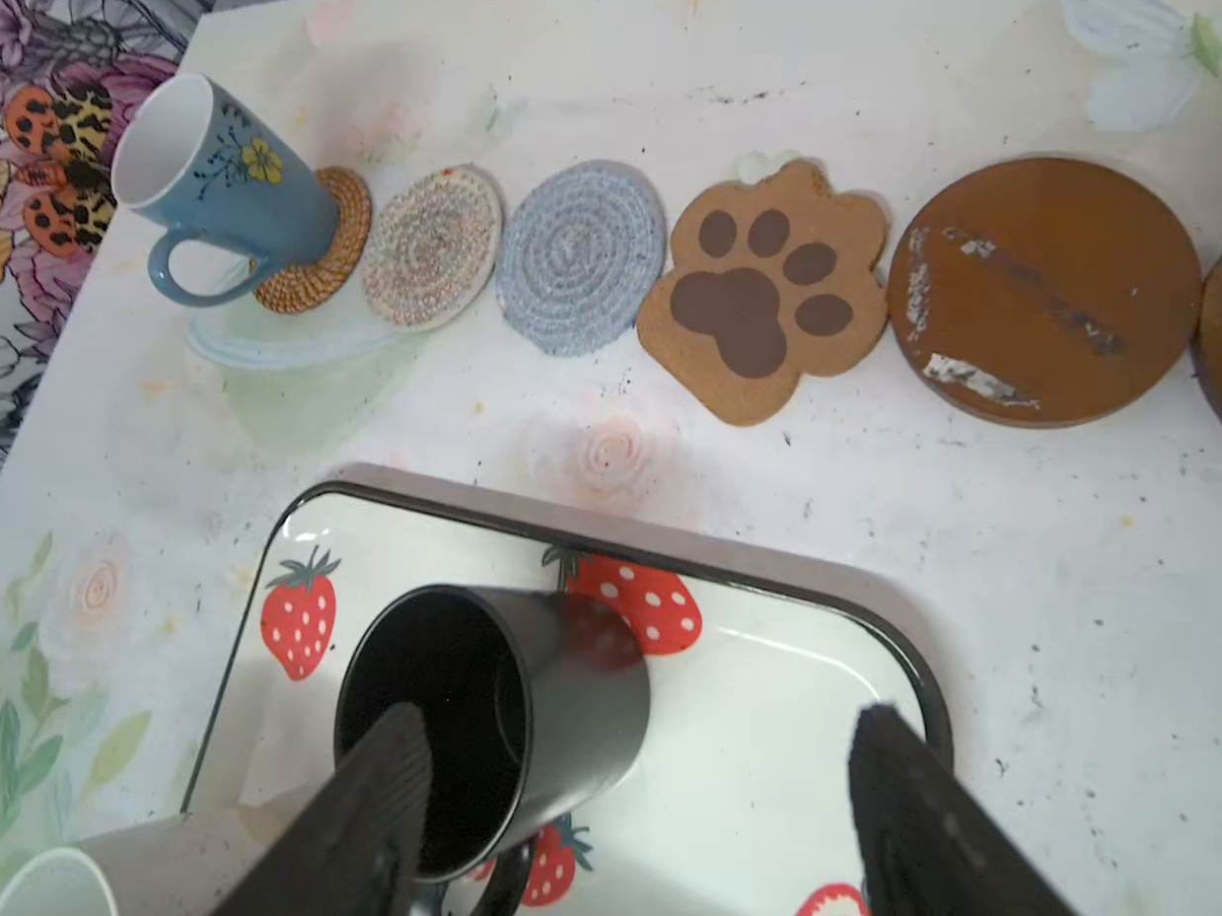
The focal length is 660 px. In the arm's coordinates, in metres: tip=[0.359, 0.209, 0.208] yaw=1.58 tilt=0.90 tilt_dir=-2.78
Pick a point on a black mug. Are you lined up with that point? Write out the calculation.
Black mug: pixel (547, 644)
Going straight down, the gripper lands at: (823, 671)
Offset right in the picture ≈ -0.080 m
Offset up in the picture ≈ 0.011 m
Picture right, in the arm's axes = (cos(yaw), sin(yaw)) = (cos(1.58), sin(1.58)) = (-0.009, 1.000)
Picture up, in the arm's axes = (-sin(yaw), cos(yaw)) = (-1.000, -0.009)
Move = offset right · picture right + offset up · picture up = -0.080 · (-0.009, 1.000) + 0.011 · (-1.000, -0.009) = (-0.010, -0.080) m
Target = tip + move = (0.359, 0.209) + (-0.010, -0.080) = (0.349, 0.129) m
Length of the move = √((-0.010)² + (-0.080)²) = 0.081 m
Lined up (within 0.02 m)? 0.081 ≥ 0.02, so no
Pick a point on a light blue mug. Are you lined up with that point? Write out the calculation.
Light blue mug: pixel (205, 172)
Going straight down, the gripper lands at: (823, 671)
Offset right in the picture ≈ -0.293 m
Offset up in the picture ≈ 0.236 m
Picture right, in the arm's axes = (cos(yaw), sin(yaw)) = (cos(1.58), sin(1.58)) = (-0.009, 1.000)
Picture up, in the arm's axes = (-sin(yaw), cos(yaw)) = (-1.000, -0.009)
Move = offset right · picture right + offset up · picture up = -0.293 · (-0.009, 1.000) + 0.236 · (-1.000, -0.009) = (-0.233, -0.295) m
Target = tip + move = (0.359, 0.209) + (-0.233, -0.295) = (0.126, -0.086) m
Length of the move = √((-0.233)² + (-0.295)²) = 0.376 m
Lined up (within 0.02 m)? 0.376 ≥ 0.02, so no
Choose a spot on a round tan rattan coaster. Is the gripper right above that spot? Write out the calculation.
Round tan rattan coaster: pixel (297, 287)
Going straight down, the gripper lands at: (823, 671)
Offset right in the picture ≈ -0.331 m
Offset up in the picture ≈ 0.222 m
Picture right, in the arm's axes = (cos(yaw), sin(yaw)) = (cos(1.58), sin(1.58)) = (-0.009, 1.000)
Picture up, in the arm's axes = (-sin(yaw), cos(yaw)) = (-1.000, -0.009)
Move = offset right · picture right + offset up · picture up = -0.331 · (-0.009, 1.000) + 0.222 · (-1.000, -0.009) = (-0.219, -0.333) m
Target = tip + move = (0.359, 0.209) + (-0.219, -0.333) = (0.140, -0.124) m
Length of the move = √((-0.219)² + (-0.333)²) = 0.399 m
Lined up (within 0.02 m)? 0.399 ≥ 0.02, so no
